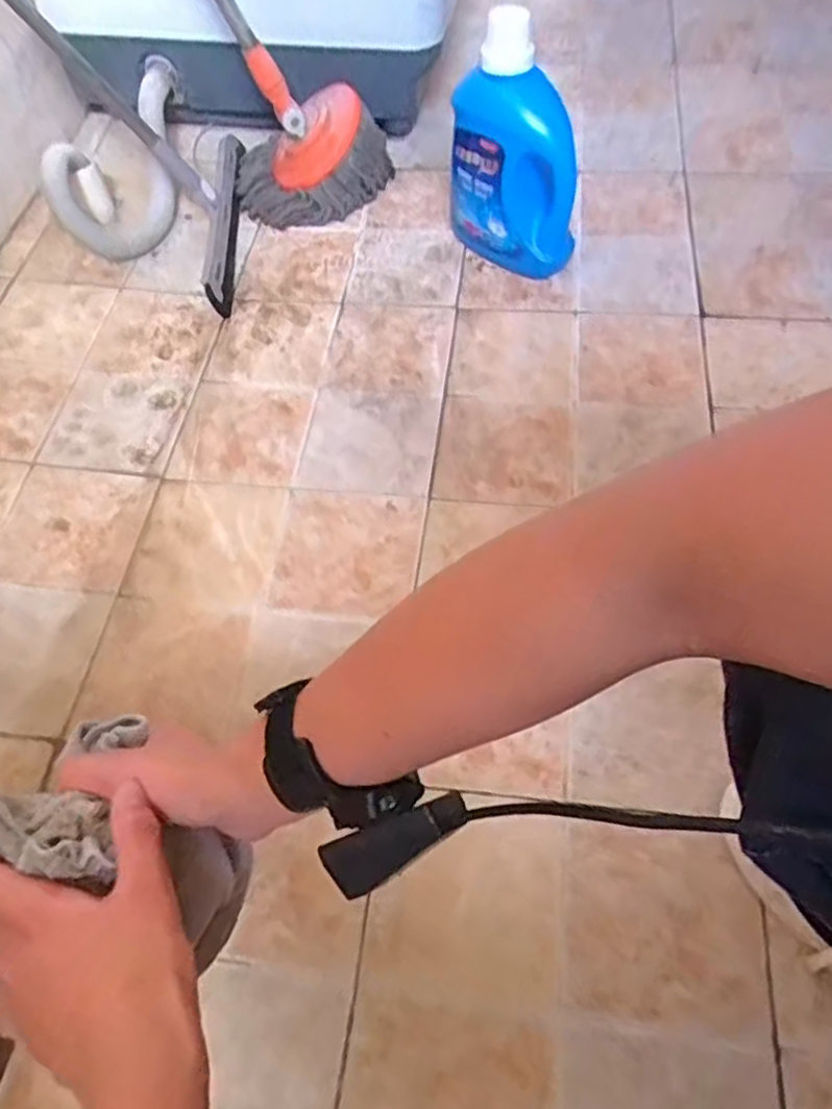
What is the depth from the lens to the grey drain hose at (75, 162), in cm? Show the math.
Edge pixels: (147, 57), (146, 253)
Physical size across the line of sight: about 27.8 cm
Size in pixels = sqrt((147 - 146)^2 + (253 - 57)^2) = 196 px
Focal length: about 730 px
Distance = focal length * physical size / size in pixels = 730 * 27.8 / 196 = 103.5 cm
